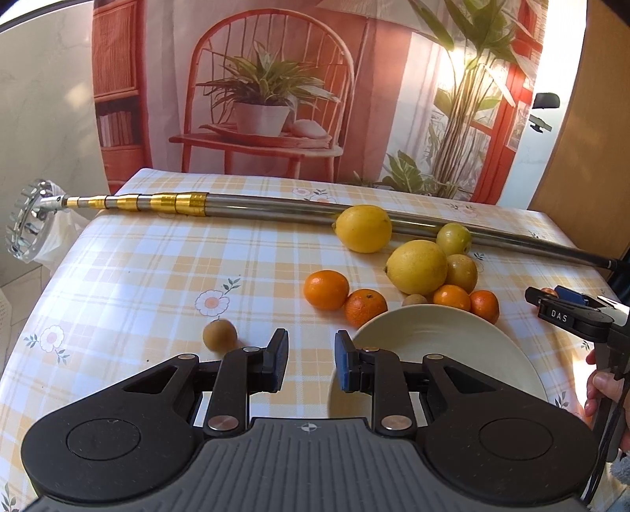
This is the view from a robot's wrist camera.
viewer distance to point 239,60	56.2 cm.
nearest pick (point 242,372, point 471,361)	Point 242,372.
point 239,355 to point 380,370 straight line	4.8 cm.
